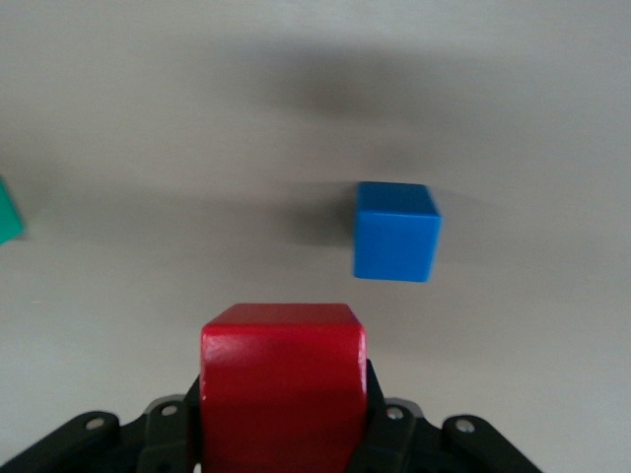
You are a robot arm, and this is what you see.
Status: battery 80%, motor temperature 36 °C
The green cube at (8, 212) — depth? No need to be exact. Spell it out.
two hundred ninety-two millimetres
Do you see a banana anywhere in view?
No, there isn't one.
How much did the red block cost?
Can't tell from the photo.
Where along the depth axis is the point at (607, 211), counting from the camera? No need to be exact. Spell it out.
two hundred sixty-one millimetres
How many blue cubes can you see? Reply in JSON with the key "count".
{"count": 1}
The point at (544, 407) and the point at (252, 224): which is further from the camera?
the point at (544, 407)
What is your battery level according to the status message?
80%
